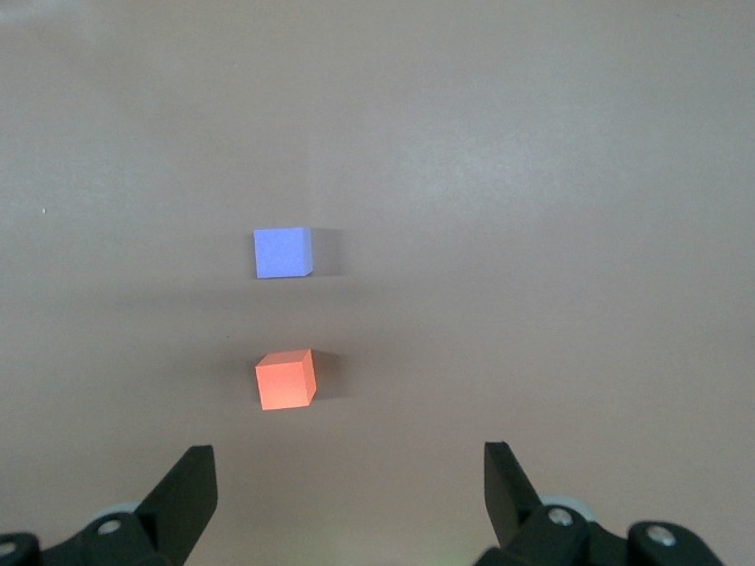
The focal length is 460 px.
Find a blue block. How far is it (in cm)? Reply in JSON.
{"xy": [281, 248], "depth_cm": 55.3}
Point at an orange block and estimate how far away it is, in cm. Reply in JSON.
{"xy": [287, 383], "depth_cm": 58.6}
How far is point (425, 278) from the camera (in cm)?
62.3
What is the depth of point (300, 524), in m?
0.69
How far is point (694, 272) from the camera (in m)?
0.61
